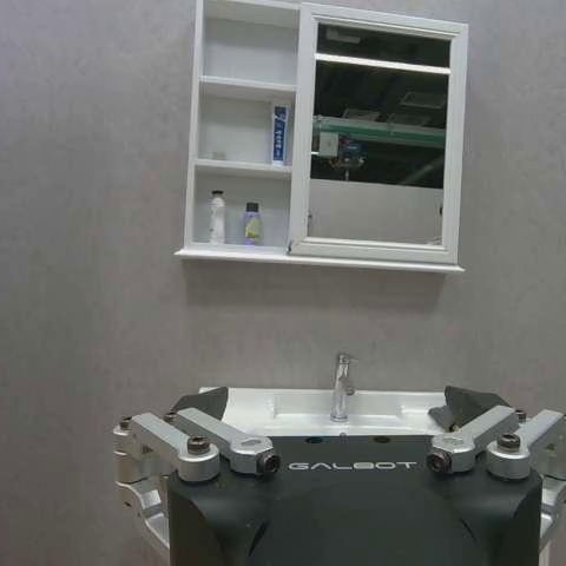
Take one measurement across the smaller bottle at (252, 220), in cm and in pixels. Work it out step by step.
True size ≈ 11.6 cm
Edge pixels: (252, 202), (252, 244)
Size in the image = 244 - 202 = 42 px
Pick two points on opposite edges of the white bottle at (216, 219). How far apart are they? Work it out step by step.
True size ≈ 14.4 cm
Edge pixels: (216, 190), (216, 243)
Size in the image = 243 - 190 = 53 px
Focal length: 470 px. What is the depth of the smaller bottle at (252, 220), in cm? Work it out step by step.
Depth = focal length · true size / size in the image = 470 · 11.6 / 42 = 129.8 cm
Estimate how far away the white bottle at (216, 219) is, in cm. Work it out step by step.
Depth = focal length · true size / size in the image = 470 · 14.4 / 53 = 127.7 cm
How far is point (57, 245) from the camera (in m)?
1.268
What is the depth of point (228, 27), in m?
1.282
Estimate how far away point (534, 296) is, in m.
1.448
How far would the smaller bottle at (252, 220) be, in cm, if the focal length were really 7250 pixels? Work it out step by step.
Depth = focal length · true size / size in the image = 7250 · 11.6 / 42 = 2002.4 cm
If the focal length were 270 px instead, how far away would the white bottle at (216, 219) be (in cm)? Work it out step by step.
Depth = focal length · true size / size in the image = 270 · 14.4 / 53 = 73.4 cm
